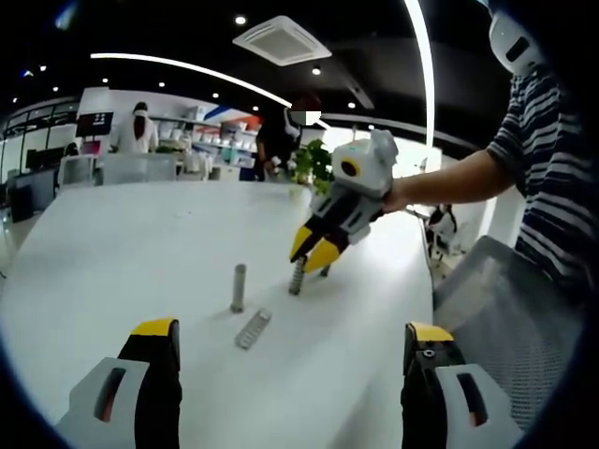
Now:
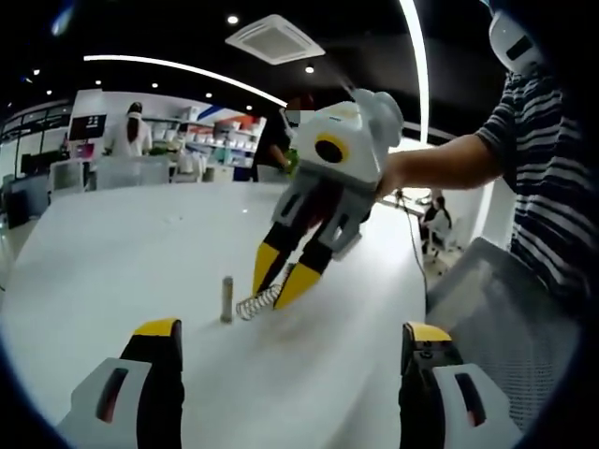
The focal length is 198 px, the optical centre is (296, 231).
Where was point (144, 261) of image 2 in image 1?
[152, 253]
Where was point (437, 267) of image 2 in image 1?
[441, 271]
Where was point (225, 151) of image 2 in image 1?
[231, 151]
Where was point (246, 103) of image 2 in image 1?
[253, 104]
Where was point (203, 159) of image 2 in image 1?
[209, 159]
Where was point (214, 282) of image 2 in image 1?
[223, 274]
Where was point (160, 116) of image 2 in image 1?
[167, 115]
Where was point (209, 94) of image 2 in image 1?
[215, 95]
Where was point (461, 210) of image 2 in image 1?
[467, 213]
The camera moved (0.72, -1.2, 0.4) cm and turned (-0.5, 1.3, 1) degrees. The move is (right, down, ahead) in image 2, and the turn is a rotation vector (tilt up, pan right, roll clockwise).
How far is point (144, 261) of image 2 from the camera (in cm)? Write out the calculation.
Match in image 1: (152, 253)
Lens distortion: too large to triangulate
Depth ≈ 25.7 cm
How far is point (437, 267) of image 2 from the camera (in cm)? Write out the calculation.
Match in image 1: (441, 271)
Lens distortion: too large to triangulate
Depth ≈ 242.5 cm
